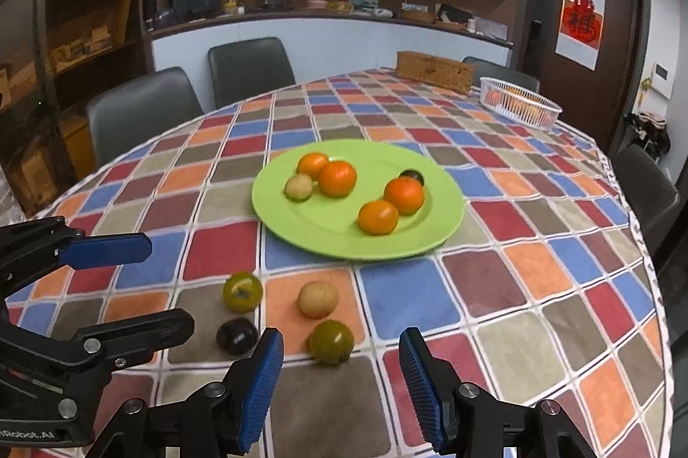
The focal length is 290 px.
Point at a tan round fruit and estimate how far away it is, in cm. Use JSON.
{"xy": [317, 298], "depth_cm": 19.3}
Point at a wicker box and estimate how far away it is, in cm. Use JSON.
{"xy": [448, 73], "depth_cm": 74.3}
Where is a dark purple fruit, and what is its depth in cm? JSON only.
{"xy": [238, 336], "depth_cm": 16.9}
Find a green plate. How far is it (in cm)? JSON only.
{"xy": [322, 225], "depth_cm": 26.7}
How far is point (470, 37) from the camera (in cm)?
131.2
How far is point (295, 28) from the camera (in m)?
1.083
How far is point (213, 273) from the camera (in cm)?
22.8
